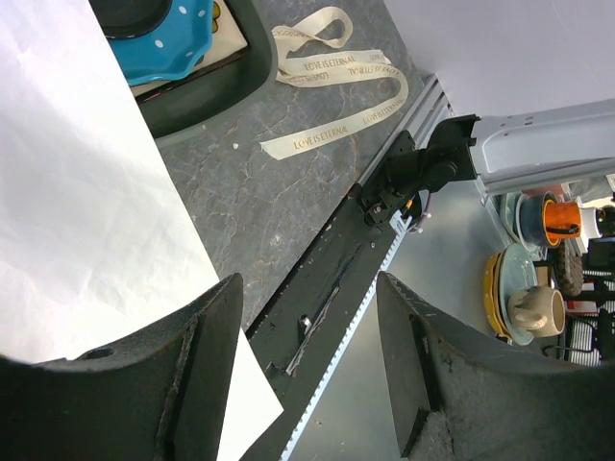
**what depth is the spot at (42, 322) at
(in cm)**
27.6 cm

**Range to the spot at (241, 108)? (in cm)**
35.2 cm

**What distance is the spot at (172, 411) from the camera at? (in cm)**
7.3 cm

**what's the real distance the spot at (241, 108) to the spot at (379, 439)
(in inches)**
18.3 in

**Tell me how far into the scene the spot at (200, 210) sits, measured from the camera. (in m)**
0.379 m

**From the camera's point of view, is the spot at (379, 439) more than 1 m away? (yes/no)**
No

